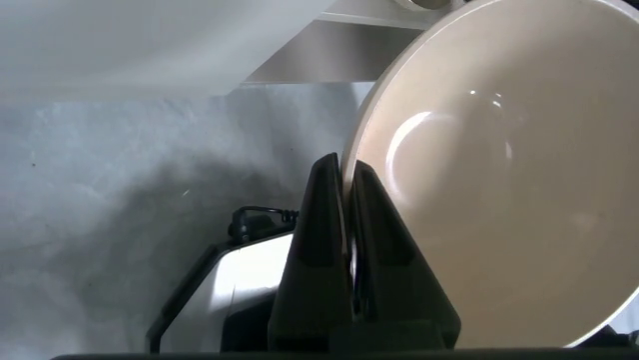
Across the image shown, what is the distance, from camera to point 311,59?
25.83 inches

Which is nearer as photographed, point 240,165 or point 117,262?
point 117,262

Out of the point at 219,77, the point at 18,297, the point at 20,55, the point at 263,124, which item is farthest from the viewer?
the point at 263,124

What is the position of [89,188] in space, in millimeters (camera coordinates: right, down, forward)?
(-413, 5, 584)

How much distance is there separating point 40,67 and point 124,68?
6.5 centimetres

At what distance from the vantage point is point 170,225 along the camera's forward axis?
65.9 centimetres

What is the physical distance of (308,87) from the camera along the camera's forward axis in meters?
0.79

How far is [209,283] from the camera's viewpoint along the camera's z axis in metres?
0.47

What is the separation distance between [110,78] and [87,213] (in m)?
0.35

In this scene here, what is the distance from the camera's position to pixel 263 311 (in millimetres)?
519

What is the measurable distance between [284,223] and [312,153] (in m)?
0.29

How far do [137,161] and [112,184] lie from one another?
0.06 m

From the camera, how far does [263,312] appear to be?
1.702 feet

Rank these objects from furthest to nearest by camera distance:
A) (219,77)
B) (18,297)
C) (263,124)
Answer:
1. (263,124)
2. (18,297)
3. (219,77)

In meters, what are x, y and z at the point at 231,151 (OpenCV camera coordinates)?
(-0.188, -0.074, 0.710)

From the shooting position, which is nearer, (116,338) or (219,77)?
(219,77)

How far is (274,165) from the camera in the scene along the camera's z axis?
2.502ft

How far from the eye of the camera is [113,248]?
609mm

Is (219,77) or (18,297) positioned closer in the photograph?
(219,77)

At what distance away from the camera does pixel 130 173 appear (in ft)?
2.02

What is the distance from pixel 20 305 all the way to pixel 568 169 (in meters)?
0.77

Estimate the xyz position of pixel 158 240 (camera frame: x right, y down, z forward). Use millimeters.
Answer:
(-318, 110, 649)

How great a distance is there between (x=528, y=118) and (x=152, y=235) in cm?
65.9
